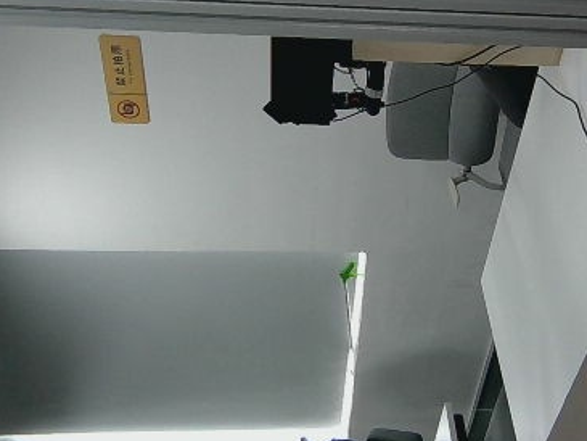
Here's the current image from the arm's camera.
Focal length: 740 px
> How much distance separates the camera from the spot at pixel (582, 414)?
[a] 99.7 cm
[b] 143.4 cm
[a]
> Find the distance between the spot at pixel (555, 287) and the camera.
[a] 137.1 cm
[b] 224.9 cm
[a]
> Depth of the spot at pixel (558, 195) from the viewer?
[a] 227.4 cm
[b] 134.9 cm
[b]
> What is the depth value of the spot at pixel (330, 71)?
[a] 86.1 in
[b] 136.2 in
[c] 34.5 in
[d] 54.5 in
[d]
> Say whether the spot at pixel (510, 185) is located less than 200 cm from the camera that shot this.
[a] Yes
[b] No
[a]
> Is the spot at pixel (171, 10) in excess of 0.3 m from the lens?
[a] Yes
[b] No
[a]
